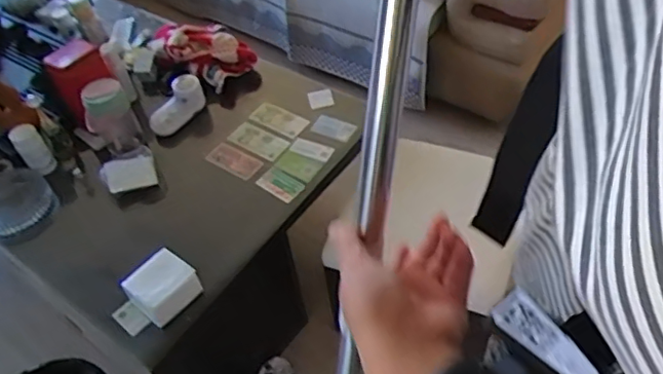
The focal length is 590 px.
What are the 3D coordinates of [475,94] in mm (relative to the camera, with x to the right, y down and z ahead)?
(400, -258, 1642)

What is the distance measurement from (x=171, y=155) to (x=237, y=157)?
0.588ft

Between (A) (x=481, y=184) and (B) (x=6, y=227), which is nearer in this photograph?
(B) (x=6, y=227)

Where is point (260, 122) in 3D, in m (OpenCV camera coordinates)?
(-0.160, -0.144, 1.326)

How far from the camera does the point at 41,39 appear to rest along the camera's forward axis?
4.861 ft

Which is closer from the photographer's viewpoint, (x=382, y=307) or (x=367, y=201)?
(x=382, y=307)

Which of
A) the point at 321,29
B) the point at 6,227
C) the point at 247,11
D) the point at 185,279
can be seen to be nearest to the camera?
the point at 185,279

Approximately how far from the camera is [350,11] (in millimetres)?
1795

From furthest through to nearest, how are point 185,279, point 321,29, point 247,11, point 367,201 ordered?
point 247,11 > point 321,29 > point 185,279 > point 367,201

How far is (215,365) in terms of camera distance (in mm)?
1280

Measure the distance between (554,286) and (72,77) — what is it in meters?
1.098

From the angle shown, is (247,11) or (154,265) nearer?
(154,265)

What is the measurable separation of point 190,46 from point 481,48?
783 mm

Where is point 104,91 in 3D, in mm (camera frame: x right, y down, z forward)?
(-441, -184, 1147)

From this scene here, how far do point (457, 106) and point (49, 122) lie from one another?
1025 mm

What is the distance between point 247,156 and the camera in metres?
1.250

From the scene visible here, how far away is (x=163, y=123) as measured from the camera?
1.281 m

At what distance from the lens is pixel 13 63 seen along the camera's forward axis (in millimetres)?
1448

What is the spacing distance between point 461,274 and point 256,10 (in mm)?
1858

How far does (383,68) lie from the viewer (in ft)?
1.253

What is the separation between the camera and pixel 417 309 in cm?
38.4

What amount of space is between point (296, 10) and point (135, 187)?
3.047 feet

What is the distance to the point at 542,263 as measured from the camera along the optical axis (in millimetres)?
378
